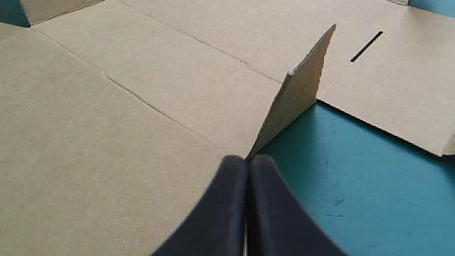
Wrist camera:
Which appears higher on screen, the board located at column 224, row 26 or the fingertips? the board located at column 224, row 26
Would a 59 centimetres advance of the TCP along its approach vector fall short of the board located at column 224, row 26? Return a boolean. false
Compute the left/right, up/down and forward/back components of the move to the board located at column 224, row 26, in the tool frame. left: 2.1 centimetres, down: 5.1 centimetres, forward: 35.0 centimetres
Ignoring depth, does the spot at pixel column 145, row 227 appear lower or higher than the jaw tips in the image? lower
